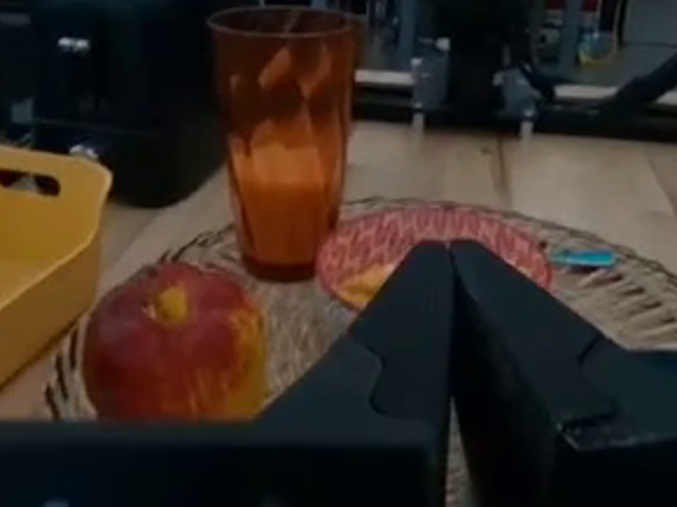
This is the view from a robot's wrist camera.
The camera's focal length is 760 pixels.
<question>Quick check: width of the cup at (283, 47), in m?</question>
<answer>My estimate is 0.071 metres.</answer>
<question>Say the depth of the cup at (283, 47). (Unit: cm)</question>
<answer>Around 41.5 centimetres.</answer>
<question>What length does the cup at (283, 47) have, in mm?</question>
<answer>Approximately 172 millimetres.</answer>
